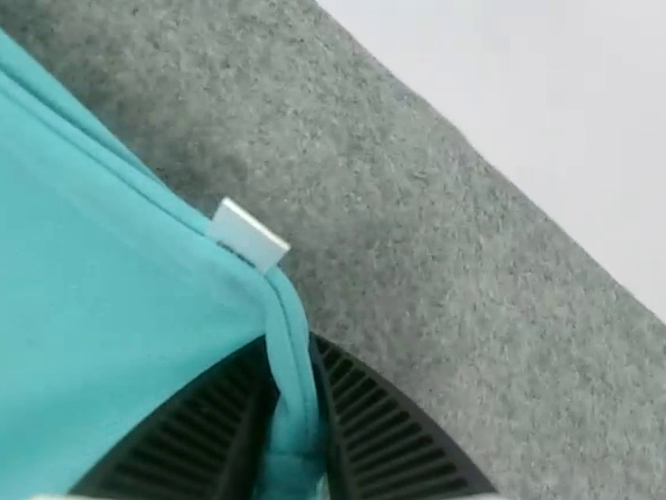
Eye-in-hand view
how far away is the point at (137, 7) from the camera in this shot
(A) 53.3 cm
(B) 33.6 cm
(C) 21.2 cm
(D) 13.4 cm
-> C
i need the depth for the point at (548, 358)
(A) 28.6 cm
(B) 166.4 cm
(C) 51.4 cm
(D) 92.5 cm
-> A
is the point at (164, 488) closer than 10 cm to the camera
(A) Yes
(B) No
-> A
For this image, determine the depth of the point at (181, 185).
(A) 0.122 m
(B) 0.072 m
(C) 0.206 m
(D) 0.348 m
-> C
